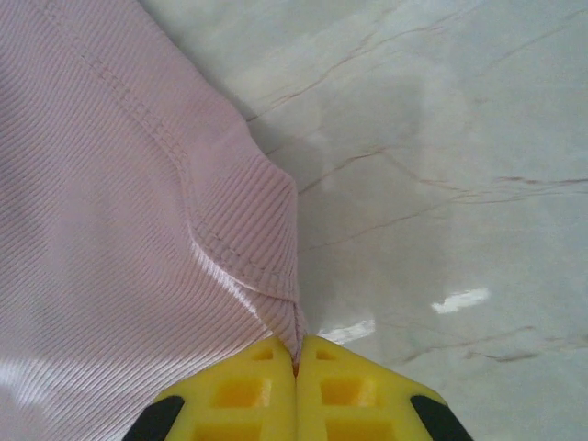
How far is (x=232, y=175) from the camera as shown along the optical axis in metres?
0.101

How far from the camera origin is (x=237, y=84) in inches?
4.13

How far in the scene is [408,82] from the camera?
0.315ft

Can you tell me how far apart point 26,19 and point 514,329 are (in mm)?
179

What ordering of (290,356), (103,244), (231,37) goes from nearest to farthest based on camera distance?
(290,356)
(231,37)
(103,244)

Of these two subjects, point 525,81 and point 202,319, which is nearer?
point 525,81

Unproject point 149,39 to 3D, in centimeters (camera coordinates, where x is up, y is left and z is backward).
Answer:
(5.4, 4.1, -10.6)

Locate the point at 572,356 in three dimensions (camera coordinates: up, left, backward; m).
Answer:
(-0.040, -0.084, -0.106)

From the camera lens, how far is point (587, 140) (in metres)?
0.091

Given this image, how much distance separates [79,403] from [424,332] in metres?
0.130

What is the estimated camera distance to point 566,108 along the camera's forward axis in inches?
3.56

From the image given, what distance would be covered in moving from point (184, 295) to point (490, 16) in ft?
0.380

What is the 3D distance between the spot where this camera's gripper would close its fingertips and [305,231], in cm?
3.8

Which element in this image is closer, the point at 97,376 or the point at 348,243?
the point at 348,243

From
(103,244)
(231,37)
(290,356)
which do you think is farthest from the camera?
(103,244)

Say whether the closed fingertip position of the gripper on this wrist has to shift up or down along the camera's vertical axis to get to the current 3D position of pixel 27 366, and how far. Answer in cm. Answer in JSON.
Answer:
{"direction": "down", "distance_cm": 2.3}

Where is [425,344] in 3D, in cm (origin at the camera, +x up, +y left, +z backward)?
(-3.9, -4.3, -11.5)

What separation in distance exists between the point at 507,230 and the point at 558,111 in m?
0.033

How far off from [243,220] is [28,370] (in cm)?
12.0

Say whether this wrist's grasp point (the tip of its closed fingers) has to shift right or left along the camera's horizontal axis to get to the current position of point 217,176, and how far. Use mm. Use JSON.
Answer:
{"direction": "left", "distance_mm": 22}

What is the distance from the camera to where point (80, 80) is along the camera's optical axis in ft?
0.369

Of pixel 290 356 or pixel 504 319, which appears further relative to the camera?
pixel 504 319

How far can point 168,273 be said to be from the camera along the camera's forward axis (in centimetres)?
11.8

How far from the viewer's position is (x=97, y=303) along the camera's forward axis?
0.417 feet

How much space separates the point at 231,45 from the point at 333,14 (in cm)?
2.9

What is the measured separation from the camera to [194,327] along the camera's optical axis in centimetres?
11.7

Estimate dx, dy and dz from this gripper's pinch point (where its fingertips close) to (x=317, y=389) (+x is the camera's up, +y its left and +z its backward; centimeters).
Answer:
(0.4, -0.4, 2.7)
